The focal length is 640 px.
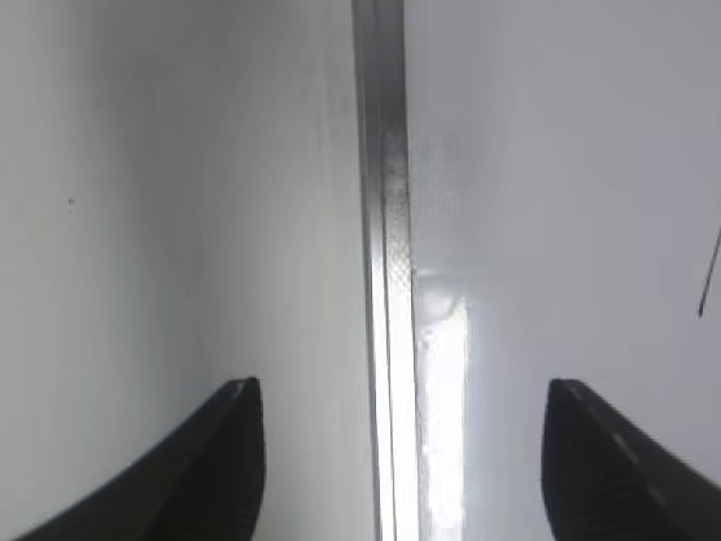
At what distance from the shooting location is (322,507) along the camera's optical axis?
0.917 ft

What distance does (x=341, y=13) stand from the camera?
0.242 meters

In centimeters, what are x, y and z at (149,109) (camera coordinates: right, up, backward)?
(-8.1, 6.2, -24.8)

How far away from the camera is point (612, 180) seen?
253 mm

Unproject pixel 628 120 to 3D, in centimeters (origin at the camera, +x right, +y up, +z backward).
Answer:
(10.6, 5.9, -24.9)

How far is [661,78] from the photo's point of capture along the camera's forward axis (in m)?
0.246

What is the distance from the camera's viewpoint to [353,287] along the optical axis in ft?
0.861

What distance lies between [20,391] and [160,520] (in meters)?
0.224

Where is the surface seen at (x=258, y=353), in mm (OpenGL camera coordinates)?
(-42, -34, -267)

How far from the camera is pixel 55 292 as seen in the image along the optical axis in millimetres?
261

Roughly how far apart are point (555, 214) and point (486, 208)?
0.028 m

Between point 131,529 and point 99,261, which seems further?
point 99,261

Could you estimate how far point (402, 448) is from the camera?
272 mm

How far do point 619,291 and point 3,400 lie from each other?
256 millimetres

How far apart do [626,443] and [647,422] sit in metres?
0.203

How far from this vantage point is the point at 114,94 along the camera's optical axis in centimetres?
24.7

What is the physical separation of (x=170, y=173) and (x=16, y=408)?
0.382ft

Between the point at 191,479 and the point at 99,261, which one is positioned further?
the point at 99,261

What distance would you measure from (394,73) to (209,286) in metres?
0.112

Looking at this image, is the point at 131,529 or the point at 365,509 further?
the point at 365,509

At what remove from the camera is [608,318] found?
264 mm
